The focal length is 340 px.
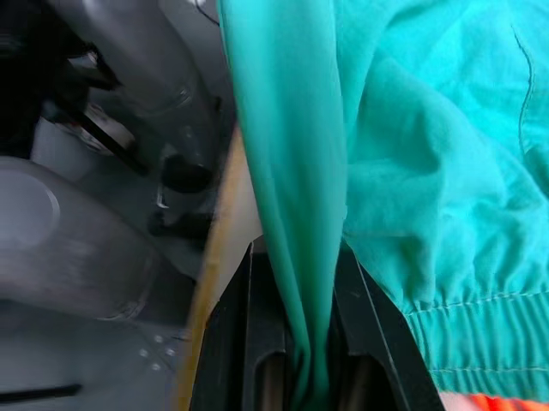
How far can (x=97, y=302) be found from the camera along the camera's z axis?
0.300 metres

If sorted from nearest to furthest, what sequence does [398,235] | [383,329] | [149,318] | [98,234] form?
[383,329] → [398,235] → [98,234] → [149,318]

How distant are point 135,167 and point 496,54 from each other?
0.852 meters

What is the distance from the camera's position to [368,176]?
0.099 meters

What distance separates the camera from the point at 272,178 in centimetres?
6.5

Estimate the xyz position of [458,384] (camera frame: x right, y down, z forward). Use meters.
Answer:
(0.051, 0.050, 0.092)

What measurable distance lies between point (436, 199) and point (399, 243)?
0.016 meters

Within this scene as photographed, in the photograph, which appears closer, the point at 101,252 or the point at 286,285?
the point at 286,285

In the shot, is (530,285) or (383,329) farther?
(530,285)

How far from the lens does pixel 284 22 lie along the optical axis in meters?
0.068

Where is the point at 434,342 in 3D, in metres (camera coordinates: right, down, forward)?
(0.045, 0.040, 0.095)

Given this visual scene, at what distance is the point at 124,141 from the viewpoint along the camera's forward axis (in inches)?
33.42

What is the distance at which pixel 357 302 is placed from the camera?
2.45 inches

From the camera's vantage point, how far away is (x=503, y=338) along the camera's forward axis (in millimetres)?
93

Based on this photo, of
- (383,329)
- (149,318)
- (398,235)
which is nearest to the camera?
(383,329)

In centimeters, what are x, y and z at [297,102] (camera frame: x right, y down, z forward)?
(0.4, -2.0, 6.7)

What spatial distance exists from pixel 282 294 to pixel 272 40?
0.167 feet

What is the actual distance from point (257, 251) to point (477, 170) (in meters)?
0.072

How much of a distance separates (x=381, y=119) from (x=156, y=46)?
36.3 cm

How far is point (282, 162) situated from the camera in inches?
2.54

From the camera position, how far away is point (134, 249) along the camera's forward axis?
323 millimetres

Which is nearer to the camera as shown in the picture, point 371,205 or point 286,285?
point 286,285

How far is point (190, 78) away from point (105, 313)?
0.300 m
